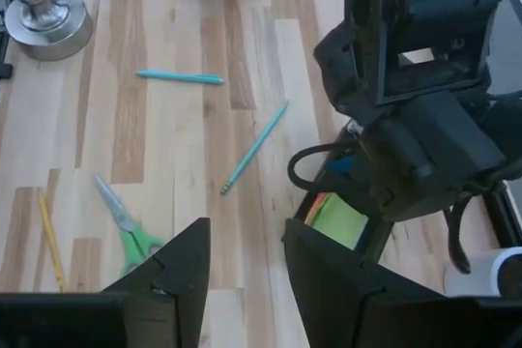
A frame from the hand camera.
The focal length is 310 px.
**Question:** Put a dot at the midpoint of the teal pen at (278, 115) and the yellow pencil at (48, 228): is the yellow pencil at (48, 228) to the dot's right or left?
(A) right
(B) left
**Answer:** (B) left

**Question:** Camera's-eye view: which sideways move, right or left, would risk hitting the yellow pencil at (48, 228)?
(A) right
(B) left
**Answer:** (B) left

